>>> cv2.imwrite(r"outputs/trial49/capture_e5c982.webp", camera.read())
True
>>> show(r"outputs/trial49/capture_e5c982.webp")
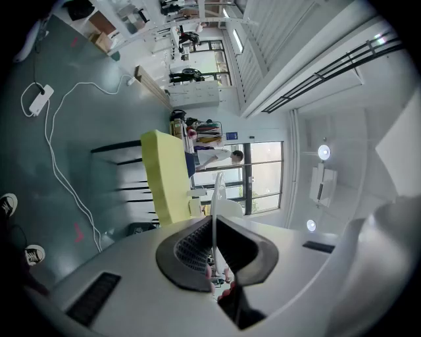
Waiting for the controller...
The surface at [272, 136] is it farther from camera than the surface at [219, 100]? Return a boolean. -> true
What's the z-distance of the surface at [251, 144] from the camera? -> 4.11 metres
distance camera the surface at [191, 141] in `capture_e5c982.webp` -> 3.06 metres
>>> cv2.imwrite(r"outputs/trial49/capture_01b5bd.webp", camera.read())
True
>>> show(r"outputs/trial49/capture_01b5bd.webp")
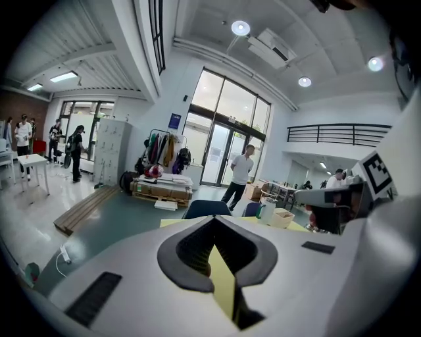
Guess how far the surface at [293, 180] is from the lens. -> 4.79 metres
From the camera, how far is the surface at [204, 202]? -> 0.72 metres
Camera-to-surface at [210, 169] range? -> 3.76 metres
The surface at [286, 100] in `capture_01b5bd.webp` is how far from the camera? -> 3.58 metres
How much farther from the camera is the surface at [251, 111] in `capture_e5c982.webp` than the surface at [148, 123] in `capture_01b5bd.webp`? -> 0.53 metres
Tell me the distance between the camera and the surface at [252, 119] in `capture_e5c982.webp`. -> 3.69 metres
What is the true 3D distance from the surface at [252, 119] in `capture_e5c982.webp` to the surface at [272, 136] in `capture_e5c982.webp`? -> 1.20 metres
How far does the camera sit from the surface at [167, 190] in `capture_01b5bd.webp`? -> 1.89 metres
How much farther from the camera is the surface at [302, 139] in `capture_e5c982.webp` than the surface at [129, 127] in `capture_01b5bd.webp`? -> 0.95 metres
